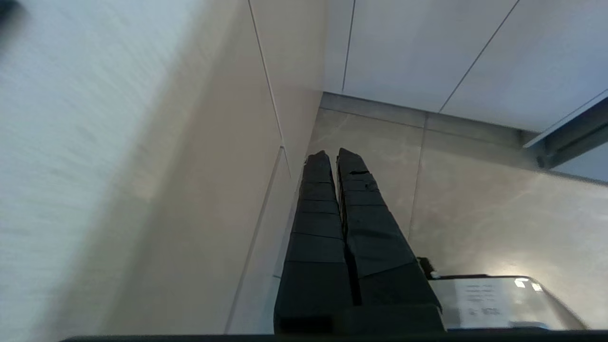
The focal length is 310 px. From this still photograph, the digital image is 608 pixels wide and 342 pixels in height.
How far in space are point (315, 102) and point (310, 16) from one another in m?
0.336

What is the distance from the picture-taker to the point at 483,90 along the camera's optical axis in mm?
839

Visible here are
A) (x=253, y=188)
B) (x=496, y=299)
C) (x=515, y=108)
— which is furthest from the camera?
(x=515, y=108)

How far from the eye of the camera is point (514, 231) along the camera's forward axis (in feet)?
3.121

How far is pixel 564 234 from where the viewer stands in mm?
939

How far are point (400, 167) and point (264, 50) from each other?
0.768m

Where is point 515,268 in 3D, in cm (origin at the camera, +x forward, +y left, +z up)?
(92.2, -63.7, -27.9)

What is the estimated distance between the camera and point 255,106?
1.209ft

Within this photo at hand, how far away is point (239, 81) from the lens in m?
0.305

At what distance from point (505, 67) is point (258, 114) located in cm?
68.4

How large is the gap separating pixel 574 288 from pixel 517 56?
70.3 cm

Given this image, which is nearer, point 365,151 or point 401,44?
point 401,44

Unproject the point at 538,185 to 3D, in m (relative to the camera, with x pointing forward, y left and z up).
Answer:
(0.986, -0.757, -0.033)

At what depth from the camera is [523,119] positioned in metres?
0.909

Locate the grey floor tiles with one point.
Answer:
(475,190)

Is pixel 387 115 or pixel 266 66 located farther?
pixel 387 115

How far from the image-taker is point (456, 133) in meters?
1.046

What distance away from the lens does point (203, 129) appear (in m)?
0.254
